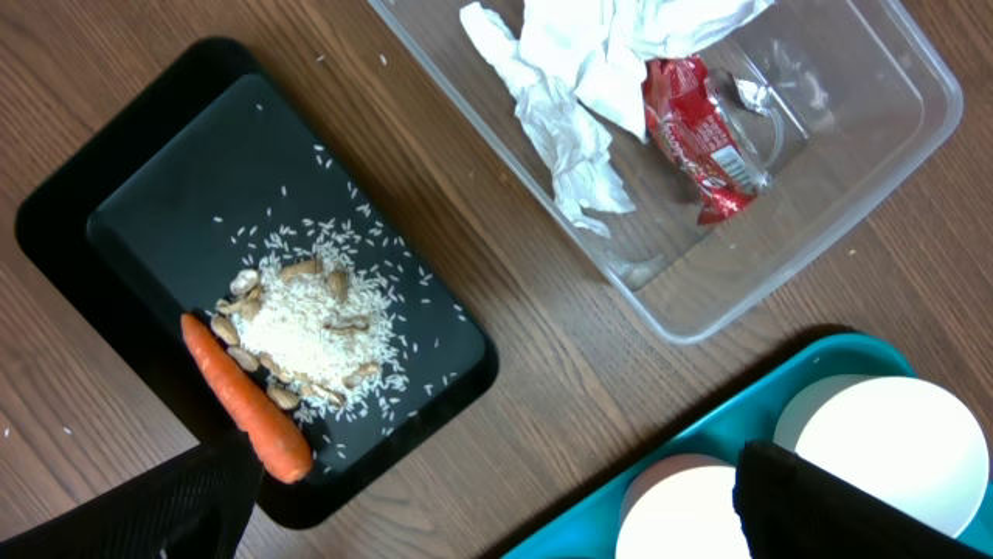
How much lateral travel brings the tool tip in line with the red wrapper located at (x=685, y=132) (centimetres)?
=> Estimate: 11.4 centimetres to the right.
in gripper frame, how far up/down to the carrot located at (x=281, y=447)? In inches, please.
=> It's 6.7 inches down in the gripper's frame.
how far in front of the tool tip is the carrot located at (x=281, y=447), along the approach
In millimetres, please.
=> Something like 174 millimetres.
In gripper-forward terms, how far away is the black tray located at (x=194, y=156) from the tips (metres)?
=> 0.262 metres or so.
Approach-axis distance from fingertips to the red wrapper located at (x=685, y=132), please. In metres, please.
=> 0.247 metres in the pointing direction.
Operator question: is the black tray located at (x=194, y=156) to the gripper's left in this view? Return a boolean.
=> True
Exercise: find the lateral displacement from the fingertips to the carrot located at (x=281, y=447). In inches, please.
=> My estimate is 5.6 inches to the left.
